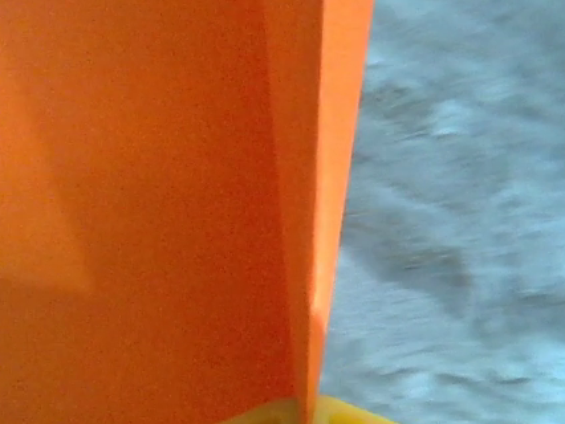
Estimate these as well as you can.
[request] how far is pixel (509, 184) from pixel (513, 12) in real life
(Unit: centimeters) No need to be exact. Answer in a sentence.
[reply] Pixel (509, 184) lies at a distance from pixel (513, 12) of about 18 centimetres.
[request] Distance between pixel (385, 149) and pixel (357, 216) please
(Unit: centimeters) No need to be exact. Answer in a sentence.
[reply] From pixel (385, 149) to pixel (357, 216) it is 6 centimetres.
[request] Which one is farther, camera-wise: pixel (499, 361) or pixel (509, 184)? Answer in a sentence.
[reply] Of pixel (499, 361) and pixel (509, 184), the one with the larger depth is pixel (509, 184).
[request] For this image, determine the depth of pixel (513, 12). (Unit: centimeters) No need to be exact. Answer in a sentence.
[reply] The camera is separated from pixel (513, 12) by 48 centimetres.
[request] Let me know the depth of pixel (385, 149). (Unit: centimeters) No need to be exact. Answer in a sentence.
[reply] Pixel (385, 149) appears at a camera distance of 37 centimetres.
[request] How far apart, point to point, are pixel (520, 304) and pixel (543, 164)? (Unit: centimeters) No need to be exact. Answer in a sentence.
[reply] Between pixel (520, 304) and pixel (543, 164), the distance is 13 centimetres.
